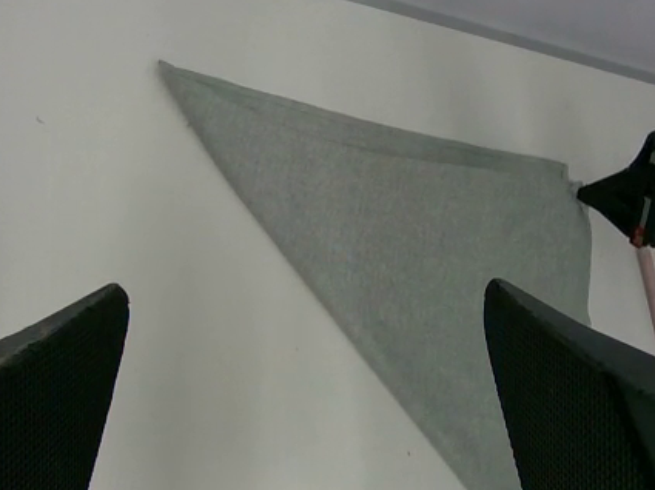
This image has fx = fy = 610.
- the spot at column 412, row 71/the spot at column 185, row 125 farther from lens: the spot at column 412, row 71
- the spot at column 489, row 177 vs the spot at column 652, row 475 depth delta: 60.9 centimeters
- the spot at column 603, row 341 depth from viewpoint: 10.5 centimeters
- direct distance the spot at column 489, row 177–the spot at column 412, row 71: 15.2 centimeters
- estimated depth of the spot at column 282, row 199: 58.0 centimeters
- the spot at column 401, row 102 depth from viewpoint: 67.6 centimeters
